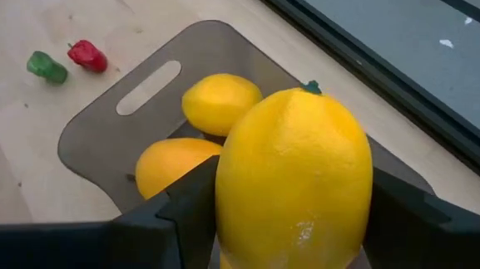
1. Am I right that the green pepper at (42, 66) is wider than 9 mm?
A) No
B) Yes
B) Yes
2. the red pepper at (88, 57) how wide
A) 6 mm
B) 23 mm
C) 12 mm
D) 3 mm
B) 23 mm
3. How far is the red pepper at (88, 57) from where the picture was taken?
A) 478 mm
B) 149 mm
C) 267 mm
C) 267 mm
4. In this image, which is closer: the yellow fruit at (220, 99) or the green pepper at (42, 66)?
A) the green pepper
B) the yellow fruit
B) the yellow fruit
